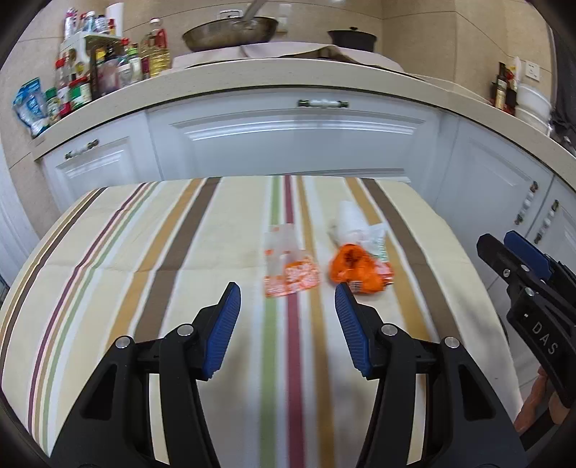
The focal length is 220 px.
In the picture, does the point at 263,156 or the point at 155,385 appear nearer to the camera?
the point at 155,385

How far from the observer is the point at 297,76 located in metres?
0.38

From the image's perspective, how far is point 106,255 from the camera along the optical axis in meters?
0.24

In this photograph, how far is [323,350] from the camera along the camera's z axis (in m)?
0.16

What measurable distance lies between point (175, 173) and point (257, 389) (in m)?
0.50

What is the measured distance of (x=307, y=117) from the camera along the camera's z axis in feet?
1.52

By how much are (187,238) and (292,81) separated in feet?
1.21

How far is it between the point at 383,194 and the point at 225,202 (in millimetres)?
258

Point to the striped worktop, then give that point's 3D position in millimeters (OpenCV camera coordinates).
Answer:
(107, 252), at (-261, 28, 241)

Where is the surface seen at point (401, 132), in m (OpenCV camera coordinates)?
(0.319, -0.284, 0.526)

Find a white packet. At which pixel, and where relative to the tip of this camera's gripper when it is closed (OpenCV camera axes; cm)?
[351,223], offset (6.9, -4.5, 10.6)

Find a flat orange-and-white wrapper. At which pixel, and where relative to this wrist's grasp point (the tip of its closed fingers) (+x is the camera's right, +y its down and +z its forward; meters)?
(289, 269), offset (0.001, 0.000, 0.080)

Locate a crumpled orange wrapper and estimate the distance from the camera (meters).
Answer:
(356, 268), 0.188 meters

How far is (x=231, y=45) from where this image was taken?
1.496 ft

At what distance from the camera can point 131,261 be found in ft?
0.76

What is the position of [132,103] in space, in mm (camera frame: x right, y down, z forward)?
(-331, -275, 323)

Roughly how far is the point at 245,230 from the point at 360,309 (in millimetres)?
207

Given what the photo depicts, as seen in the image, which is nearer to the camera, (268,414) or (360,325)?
(360,325)

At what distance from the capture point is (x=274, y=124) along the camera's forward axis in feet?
1.50

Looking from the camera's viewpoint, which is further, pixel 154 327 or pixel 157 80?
pixel 157 80

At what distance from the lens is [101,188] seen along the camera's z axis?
0.40 m
